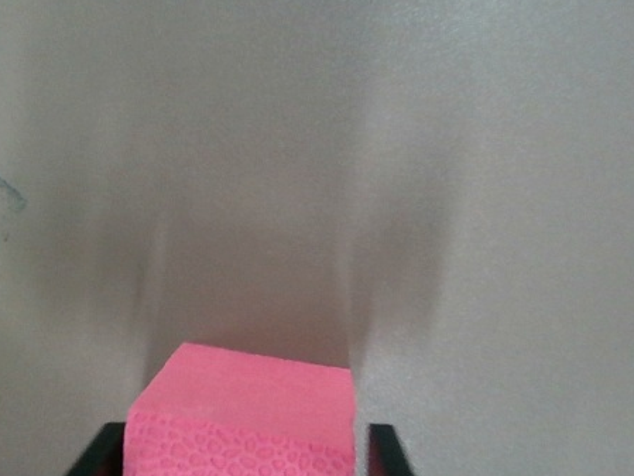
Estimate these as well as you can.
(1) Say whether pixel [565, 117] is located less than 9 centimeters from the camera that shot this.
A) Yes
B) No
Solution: B)
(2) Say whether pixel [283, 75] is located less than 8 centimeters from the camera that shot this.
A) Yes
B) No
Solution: B)
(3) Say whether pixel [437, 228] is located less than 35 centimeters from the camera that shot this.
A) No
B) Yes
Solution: B)
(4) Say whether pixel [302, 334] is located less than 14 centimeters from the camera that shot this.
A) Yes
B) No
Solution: B)
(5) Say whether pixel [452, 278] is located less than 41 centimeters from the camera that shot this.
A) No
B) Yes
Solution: B)
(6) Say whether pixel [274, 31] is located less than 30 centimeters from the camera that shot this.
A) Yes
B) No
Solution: A)
